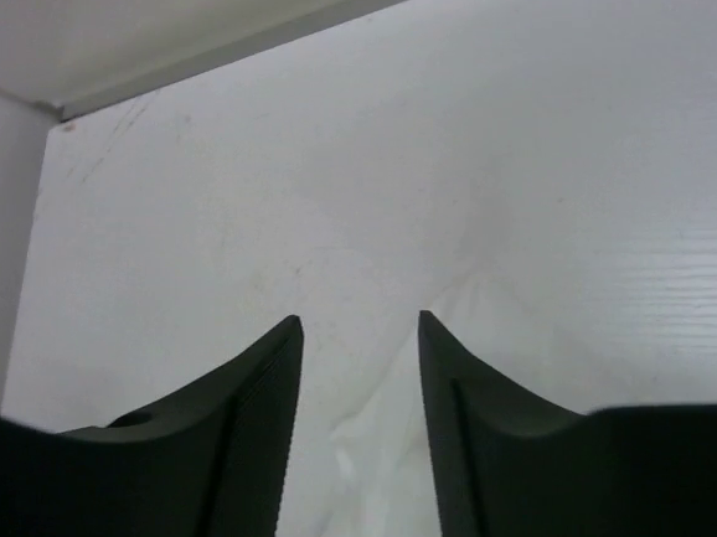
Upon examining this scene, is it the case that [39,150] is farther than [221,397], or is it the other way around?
[39,150]

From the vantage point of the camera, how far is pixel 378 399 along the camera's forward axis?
319mm

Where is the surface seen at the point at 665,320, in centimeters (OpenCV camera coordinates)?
(15.3, 2.6, 23.6)

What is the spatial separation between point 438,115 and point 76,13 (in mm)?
380

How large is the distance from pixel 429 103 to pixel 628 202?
0.15 meters

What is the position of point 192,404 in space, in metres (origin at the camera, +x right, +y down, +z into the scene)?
(-0.028, 0.023, 0.084)

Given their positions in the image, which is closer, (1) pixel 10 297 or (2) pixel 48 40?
(2) pixel 48 40

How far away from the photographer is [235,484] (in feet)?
0.25

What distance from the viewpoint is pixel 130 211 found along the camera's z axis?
518 millimetres

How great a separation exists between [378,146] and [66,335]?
42.6 cm

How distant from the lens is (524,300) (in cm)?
27.6

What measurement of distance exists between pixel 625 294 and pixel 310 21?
33.1 cm

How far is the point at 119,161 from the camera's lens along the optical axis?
0.55 metres

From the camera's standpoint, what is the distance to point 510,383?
9.2cm

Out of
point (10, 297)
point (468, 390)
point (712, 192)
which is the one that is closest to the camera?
point (468, 390)

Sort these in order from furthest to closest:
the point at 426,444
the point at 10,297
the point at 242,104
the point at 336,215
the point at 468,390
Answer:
1. the point at 10,297
2. the point at 242,104
3. the point at 336,215
4. the point at 426,444
5. the point at 468,390

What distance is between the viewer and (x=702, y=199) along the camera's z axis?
0.770 feet

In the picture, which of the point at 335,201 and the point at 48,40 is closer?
the point at 335,201

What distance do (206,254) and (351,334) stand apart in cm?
17.3

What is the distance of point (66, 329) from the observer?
0.55 meters

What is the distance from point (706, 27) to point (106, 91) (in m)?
0.61

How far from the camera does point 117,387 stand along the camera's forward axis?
0.48m

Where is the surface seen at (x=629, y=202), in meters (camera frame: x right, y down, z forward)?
(0.145, -0.035, 0.253)
